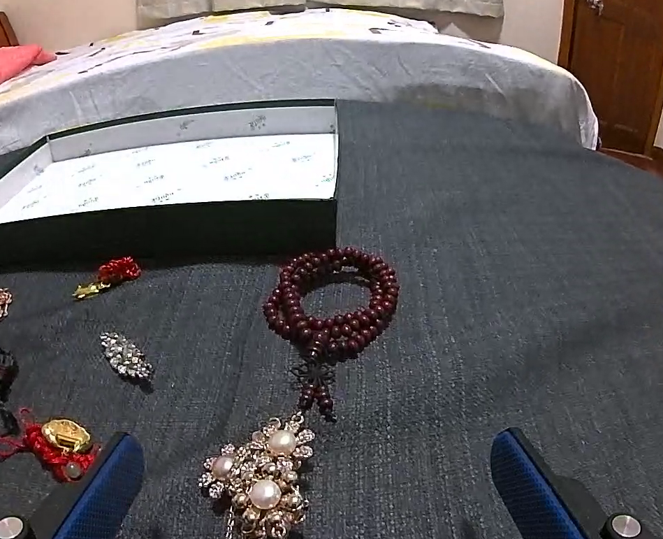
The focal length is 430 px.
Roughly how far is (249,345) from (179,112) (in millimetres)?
302

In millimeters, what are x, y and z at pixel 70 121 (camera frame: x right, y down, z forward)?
(-425, -259, 587)

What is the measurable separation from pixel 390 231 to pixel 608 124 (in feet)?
8.068

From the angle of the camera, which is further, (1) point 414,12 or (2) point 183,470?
(1) point 414,12

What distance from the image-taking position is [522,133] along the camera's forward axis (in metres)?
0.459

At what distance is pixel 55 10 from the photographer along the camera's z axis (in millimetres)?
1573

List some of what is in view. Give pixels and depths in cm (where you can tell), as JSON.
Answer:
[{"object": "gold pearl-set brooch", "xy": [261, 481], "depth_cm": 11.7}, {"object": "dark red wooden bead strand", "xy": [331, 299]}]

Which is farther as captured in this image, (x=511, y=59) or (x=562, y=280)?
(x=511, y=59)

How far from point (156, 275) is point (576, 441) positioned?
8.75 inches

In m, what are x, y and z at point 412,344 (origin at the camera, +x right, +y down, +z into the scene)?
(0.036, 0.032, 0.184)

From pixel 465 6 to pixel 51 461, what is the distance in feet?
6.925

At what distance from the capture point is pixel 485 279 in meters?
0.221

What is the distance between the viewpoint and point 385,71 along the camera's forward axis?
57.2 cm

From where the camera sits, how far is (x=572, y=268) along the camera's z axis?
0.757 ft

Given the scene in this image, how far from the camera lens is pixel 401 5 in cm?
162.0

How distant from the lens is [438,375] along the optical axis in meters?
0.170

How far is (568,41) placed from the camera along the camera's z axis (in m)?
1.727

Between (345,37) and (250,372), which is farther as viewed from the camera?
(345,37)
